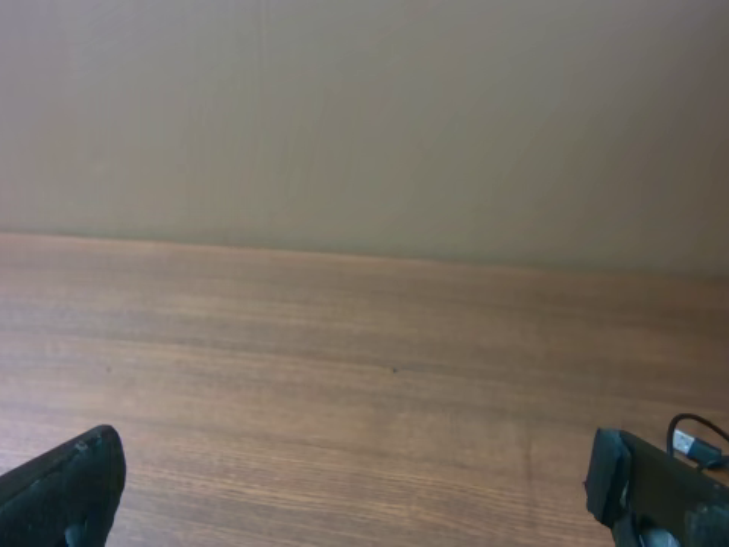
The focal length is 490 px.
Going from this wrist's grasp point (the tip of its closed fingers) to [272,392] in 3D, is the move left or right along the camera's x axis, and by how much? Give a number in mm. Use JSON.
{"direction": "left", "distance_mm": 73}

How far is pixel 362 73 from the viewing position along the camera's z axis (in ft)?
1.83

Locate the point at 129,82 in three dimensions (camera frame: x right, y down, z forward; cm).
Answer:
(-28.7, -23.3, 59.8)

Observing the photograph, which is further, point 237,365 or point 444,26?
point 444,26

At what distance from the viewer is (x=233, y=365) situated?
16.84 inches

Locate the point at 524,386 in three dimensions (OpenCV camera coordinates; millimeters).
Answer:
(131, 93, 403)

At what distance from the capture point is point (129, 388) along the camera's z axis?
15.63 inches

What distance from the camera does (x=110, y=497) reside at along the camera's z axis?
0.09 metres

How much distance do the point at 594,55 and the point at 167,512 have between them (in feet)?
1.86

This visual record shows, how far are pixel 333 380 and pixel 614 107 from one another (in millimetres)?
425

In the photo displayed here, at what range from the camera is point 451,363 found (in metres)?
0.43

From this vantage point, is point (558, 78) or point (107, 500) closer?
point (107, 500)

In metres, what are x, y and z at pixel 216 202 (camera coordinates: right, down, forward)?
(-0.196, -0.094, 0.653)

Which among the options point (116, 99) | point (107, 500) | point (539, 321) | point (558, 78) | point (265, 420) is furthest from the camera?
point (116, 99)

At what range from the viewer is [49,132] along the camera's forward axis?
642 millimetres

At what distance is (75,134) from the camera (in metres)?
0.64

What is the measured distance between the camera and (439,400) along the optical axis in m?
0.39

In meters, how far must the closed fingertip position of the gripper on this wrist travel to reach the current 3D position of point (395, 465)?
0.25

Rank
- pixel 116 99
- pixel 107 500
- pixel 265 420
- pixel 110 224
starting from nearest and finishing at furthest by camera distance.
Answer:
pixel 107 500
pixel 265 420
pixel 116 99
pixel 110 224

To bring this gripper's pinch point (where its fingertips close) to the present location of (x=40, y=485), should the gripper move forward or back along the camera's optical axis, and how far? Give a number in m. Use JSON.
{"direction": "back", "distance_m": 0.024}

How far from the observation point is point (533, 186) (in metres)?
0.59

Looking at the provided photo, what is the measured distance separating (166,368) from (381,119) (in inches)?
14.17

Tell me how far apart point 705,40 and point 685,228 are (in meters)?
0.21

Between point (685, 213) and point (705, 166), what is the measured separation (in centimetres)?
5.7

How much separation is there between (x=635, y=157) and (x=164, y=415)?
550 mm

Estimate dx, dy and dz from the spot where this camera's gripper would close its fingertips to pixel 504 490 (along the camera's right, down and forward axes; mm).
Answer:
(89, 103, 216)

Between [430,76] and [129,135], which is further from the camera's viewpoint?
[129,135]
